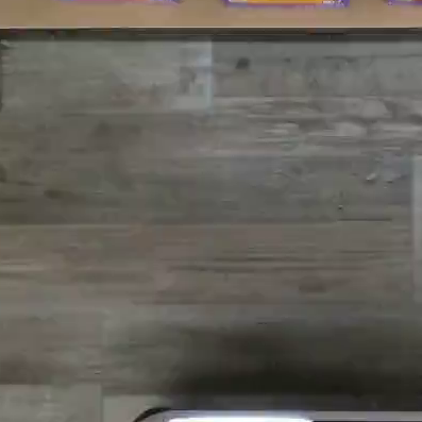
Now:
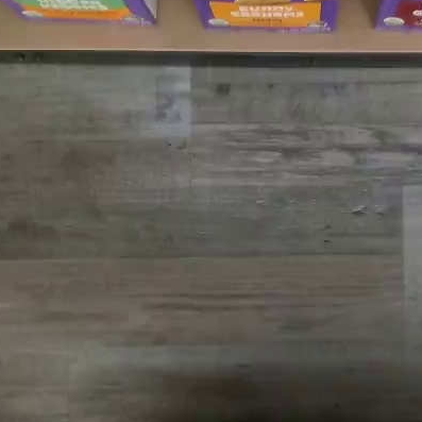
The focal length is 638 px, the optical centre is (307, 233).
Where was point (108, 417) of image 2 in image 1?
[139, 369]
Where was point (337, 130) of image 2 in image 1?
[351, 102]
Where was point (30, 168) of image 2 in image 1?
[63, 139]
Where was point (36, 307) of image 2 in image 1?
[71, 268]
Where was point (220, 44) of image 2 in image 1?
[240, 20]
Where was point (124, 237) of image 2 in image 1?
[151, 204]
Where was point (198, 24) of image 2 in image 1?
[219, 3]
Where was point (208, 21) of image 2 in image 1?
[228, 0]
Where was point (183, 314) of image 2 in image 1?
[206, 275]
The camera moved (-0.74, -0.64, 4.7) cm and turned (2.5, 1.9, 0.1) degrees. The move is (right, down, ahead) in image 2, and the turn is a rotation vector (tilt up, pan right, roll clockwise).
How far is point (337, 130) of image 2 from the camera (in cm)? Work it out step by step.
Same point in image 1: (351, 102)
Lens distortion: small
With the camera's turn undone = (351, 102) rotated by (-2.5, -1.9, -0.1) degrees = (329, 131)
Parallax in x = 329 − 337 = -8 px, too small to triangulate
Depth by eye ≈ 75.2 cm
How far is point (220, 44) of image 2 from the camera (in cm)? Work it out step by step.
Same point in image 1: (240, 20)
Lens distortion: small
With the camera's turn undone = (240, 20) rotated by (-2.5, -1.9, -0.1) degrees = (219, 50)
Parallax in y = 50 − 44 = 6 px, too small to triangulate
Depth by eye ≈ 68.8 cm
